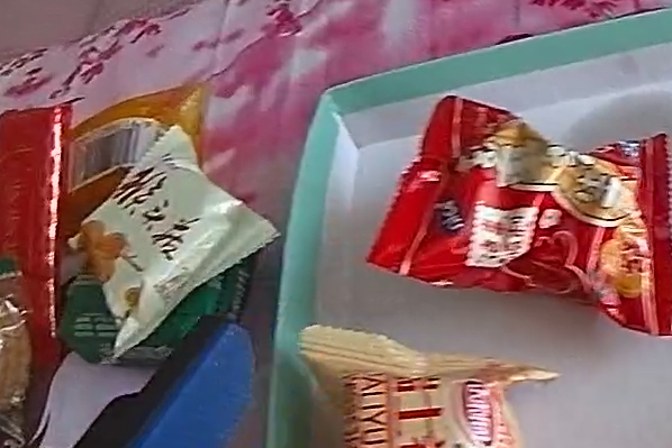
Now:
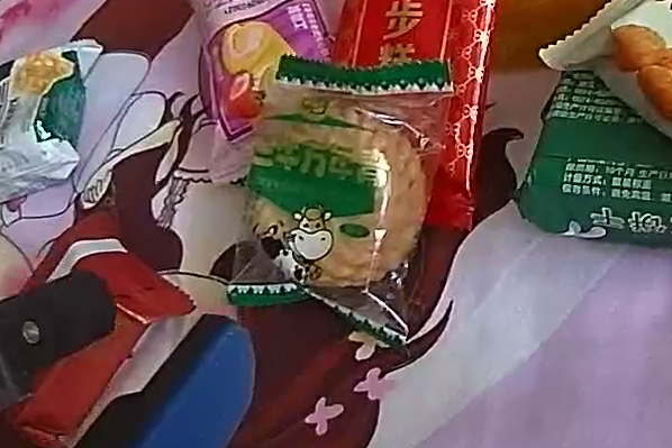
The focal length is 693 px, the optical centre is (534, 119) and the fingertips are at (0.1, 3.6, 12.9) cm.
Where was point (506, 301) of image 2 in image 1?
[71, 411]
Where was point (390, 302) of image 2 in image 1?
[12, 418]
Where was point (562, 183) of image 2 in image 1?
[75, 331]
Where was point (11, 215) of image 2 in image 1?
out of view
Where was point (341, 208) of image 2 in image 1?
out of view
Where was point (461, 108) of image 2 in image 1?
[43, 283]
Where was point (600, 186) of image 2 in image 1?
[92, 331]
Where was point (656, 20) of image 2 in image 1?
[107, 214]
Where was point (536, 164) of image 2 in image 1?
[64, 320]
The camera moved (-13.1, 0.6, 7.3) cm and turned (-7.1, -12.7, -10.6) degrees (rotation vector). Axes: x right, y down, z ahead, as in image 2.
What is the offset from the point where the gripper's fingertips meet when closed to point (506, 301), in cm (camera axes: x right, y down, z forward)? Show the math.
Same point in image 1: (71, 411)
Lens distortion: too large to triangulate
Depth by eye ~ 17.2 cm
Right of the camera = (x - centre x) * depth / focal length = (506 - 534) * 17.2 / 693 = -0.7 cm
Down from the camera = (y - centre y) * depth / focal length = (301 - 119) * 17.2 / 693 = 4.5 cm
From the fingertips = (right, down, depth) - fingertips = (-0.7, 4.5, 17.2) - (0.1, 3.6, 12.9) = (-0.8, 0.9, 4.3) cm
Between the fingers? no
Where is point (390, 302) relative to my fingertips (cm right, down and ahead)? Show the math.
Same point in image 1: (12, 418)
Lens distortion: too large to triangulate
Depth by eye ~ 17.0 cm
Right of the camera ~ -3.7 cm
Down from the camera ~ 4.7 cm
From the fingertips = (right, down, depth) - fingertips = (-3.7, 4.7, 17.0) - (0.1, 3.6, 12.9) = (-3.8, 1.1, 4.1) cm
Between the fingers? no
